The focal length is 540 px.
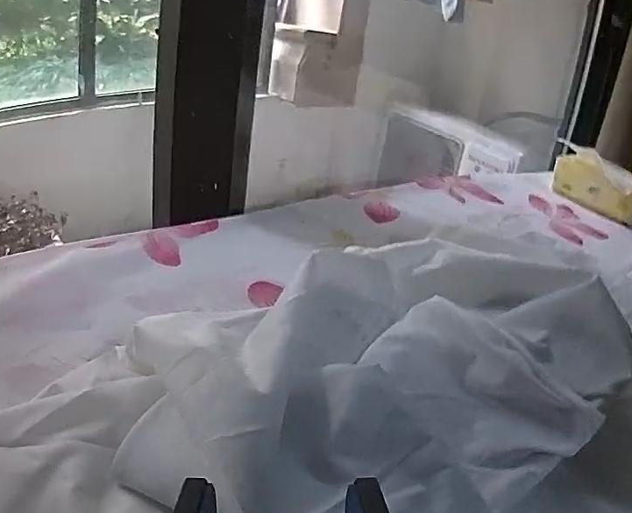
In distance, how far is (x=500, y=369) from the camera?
196 mm

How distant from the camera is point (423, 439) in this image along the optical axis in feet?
0.608

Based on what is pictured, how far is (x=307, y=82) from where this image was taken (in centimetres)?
208.1

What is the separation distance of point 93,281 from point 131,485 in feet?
0.546

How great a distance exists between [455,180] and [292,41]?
64.78 inches

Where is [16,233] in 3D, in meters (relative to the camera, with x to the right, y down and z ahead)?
(-0.852, -0.097, 1.387)

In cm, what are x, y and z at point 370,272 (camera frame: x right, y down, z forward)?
(2.5, 0.7, 24.9)

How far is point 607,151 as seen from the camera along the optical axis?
83.9 cm

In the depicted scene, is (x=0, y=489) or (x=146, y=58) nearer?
(x=0, y=489)

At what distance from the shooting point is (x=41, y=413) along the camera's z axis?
21.0 cm

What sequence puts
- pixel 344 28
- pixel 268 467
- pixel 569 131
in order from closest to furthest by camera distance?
pixel 268 467, pixel 569 131, pixel 344 28

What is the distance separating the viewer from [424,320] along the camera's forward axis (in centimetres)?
21.0

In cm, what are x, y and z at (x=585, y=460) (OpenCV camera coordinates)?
(13.9, 9.6, 23.5)

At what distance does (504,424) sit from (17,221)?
1.526m

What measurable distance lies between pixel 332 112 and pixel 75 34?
1.102m

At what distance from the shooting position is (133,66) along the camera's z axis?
1.774 m

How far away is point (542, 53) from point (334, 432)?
183.0 centimetres

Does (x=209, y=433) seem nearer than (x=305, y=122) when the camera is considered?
Yes

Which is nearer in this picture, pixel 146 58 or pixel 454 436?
pixel 454 436

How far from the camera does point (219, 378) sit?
0.598 feet

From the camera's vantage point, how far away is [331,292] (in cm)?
23.0

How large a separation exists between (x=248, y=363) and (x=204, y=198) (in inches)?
12.51

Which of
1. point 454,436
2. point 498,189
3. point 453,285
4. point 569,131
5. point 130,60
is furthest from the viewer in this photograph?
point 130,60
